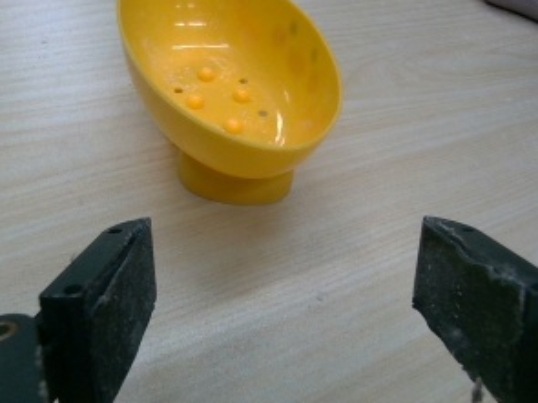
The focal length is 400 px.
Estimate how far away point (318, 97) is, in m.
0.16
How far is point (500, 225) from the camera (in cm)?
19.4
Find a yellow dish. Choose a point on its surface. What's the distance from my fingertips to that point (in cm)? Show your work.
Where the fingertips would meet: pixel (289, 239), depth ~ 11.4 cm
Yellow dish: pixel (234, 72), depth ~ 18.6 cm
Forward = object depth - fingertip depth = 18.6 - 11.4 = 7.2 cm
Right of the fingertips ~ -2.0 cm
Down from the fingertips ~ -7.4 cm
Distance = sqrt(forward**2 + right**2 + down**2) = sqrt(7.2**2 + (-2.0)**2 + (-7.4)**2) = 10.5 cm
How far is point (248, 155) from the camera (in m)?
0.13
